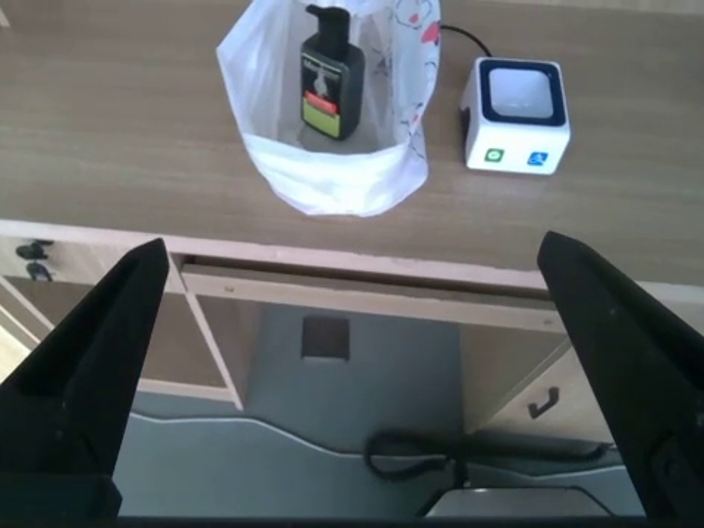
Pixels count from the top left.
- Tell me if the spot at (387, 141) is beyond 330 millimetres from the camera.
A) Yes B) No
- A)
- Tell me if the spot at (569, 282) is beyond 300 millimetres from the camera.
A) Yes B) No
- B)
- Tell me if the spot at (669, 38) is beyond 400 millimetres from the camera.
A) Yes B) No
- A)
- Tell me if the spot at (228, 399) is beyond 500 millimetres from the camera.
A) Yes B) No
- A)
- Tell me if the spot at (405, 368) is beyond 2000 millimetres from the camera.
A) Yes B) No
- B)
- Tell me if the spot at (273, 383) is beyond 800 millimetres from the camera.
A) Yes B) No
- A)
